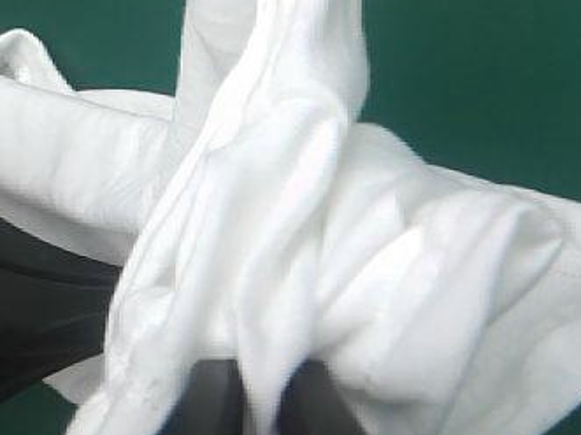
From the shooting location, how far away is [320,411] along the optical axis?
102 mm

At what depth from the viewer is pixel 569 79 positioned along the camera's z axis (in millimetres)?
237

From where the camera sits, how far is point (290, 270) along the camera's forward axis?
0.111m

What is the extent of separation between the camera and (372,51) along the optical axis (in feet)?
0.897

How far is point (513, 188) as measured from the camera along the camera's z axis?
0.791 feet

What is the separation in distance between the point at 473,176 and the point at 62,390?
18.4cm

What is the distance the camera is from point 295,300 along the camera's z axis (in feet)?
0.357

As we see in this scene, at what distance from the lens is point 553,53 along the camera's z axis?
24.0 centimetres

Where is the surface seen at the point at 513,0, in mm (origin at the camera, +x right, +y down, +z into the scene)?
(63, -61, 247)

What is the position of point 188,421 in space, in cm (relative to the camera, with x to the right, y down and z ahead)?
(-1.2, 2.3, 9.9)

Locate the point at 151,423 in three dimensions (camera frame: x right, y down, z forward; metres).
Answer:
(-0.019, 0.028, 0.120)

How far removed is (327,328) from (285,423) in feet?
0.048

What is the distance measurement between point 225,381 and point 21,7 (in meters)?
0.318

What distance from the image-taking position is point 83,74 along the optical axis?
1.166 feet

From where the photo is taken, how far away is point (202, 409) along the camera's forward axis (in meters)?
0.101
